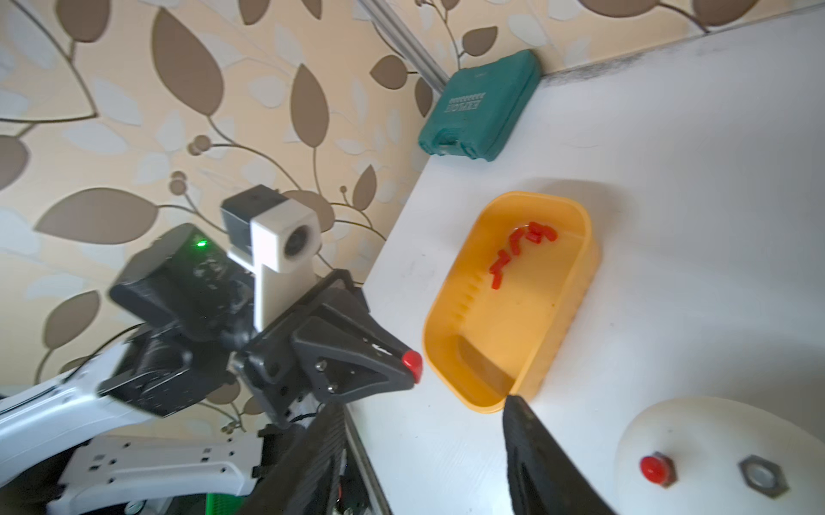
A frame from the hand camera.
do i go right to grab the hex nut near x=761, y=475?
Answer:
yes
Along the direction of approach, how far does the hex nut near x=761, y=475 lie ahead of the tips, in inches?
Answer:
~0.7 in
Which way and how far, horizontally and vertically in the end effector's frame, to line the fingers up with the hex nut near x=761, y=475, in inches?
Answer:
6.4 in right / 2.5 in down
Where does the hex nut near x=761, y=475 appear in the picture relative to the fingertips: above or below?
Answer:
below
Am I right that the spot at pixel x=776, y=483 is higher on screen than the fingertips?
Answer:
no
